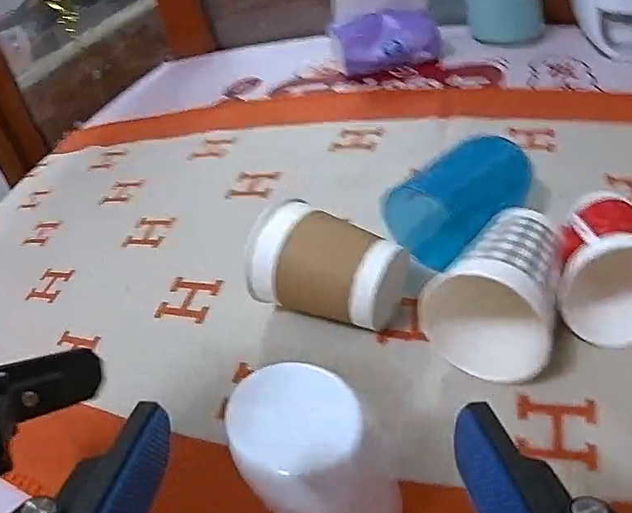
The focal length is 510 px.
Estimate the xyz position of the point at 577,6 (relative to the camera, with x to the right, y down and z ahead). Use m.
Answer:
(0.369, -0.357, 0.577)

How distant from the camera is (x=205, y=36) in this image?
2.891 ft

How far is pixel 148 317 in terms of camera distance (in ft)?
1.196

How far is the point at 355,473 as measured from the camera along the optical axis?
0.162m

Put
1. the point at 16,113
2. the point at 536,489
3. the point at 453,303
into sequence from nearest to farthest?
the point at 536,489, the point at 453,303, the point at 16,113

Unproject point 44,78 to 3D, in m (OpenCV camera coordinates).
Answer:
(-0.794, -0.533, 1.254)

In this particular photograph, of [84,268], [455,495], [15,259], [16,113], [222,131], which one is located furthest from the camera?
[16,113]

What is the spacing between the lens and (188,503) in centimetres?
24.2

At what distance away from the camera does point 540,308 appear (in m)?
0.219

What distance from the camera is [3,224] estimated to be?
56.7cm

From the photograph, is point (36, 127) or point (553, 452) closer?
point (553, 452)

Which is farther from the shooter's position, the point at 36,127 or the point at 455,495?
the point at 36,127

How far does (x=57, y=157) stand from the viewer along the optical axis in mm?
690

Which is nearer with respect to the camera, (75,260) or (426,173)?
(426,173)

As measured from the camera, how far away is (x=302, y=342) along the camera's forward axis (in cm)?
31.4

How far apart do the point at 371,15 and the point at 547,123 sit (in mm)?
283

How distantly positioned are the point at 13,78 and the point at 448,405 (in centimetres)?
138.1

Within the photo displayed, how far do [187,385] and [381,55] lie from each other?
1.570 feet

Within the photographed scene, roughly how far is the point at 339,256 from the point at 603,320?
16.2 cm

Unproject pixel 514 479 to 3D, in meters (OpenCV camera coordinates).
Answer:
(0.036, 0.040, 0.080)

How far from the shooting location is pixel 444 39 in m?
0.683

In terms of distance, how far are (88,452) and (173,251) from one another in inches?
7.62

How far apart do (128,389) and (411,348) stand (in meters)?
0.188
